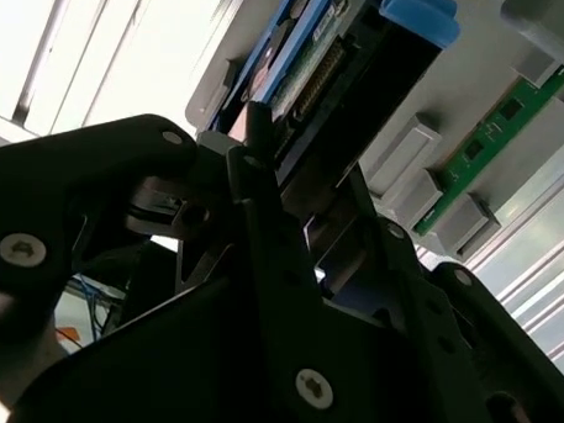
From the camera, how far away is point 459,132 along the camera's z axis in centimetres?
29.4

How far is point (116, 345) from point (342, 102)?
3.24 inches

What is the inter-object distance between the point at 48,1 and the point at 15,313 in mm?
253

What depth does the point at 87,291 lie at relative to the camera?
4.003 feet

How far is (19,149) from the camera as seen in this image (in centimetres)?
8.4

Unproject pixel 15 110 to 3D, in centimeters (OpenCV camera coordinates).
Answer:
(-16.8, -6.4, 29.6)

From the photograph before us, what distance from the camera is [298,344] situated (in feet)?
0.24

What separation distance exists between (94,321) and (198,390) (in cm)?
137.2

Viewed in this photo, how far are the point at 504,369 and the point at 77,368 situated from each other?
8.7 cm

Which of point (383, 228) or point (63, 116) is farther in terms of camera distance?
point (63, 116)

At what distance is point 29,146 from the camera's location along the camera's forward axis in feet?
0.28

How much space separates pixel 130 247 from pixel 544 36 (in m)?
0.12

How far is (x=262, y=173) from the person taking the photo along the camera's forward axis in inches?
4.50

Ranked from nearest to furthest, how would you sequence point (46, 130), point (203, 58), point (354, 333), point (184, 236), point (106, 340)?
point (106, 340)
point (354, 333)
point (184, 236)
point (203, 58)
point (46, 130)

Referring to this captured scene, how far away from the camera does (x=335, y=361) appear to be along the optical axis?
7.3 cm

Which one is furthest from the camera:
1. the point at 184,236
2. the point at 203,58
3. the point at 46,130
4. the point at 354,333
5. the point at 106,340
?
the point at 46,130

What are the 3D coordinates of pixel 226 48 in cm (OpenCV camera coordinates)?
(-3.1, -9.2, 26.9)

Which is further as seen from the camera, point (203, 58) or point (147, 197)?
point (203, 58)

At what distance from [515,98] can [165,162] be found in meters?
0.24

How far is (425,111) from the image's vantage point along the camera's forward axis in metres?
0.29

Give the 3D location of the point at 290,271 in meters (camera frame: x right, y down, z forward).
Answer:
(0.001, 0.010, 0.086)

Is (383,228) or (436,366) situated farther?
(383,228)

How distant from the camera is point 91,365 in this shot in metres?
0.06
